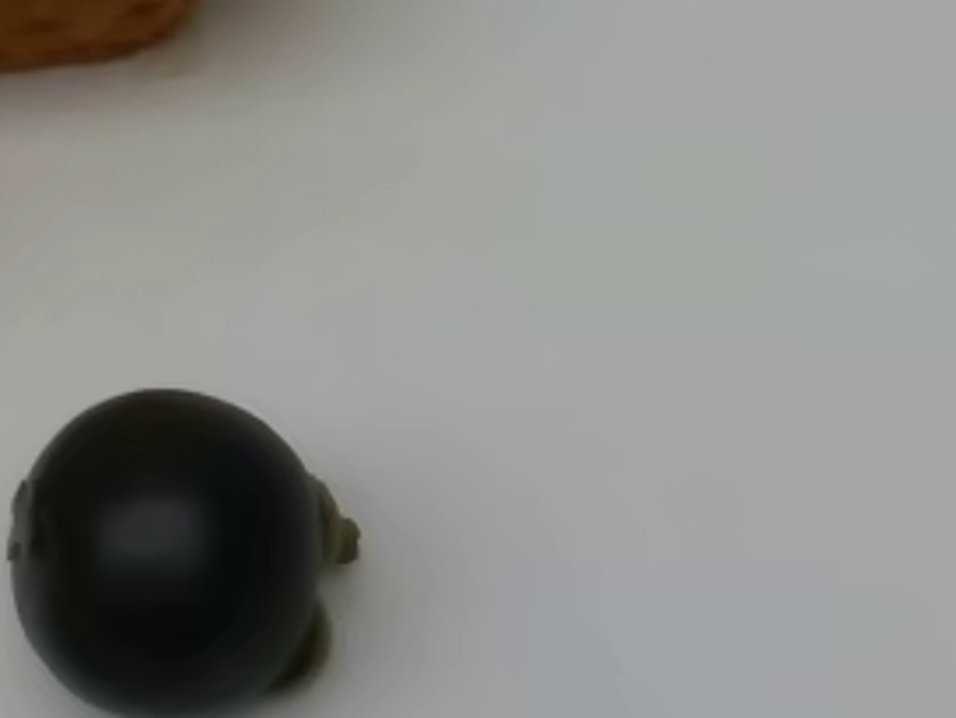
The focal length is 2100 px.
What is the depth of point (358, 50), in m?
0.553
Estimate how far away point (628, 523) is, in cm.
45.5
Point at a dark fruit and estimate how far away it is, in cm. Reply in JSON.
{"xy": [173, 544], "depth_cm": 38.6}
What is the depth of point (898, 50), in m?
0.556
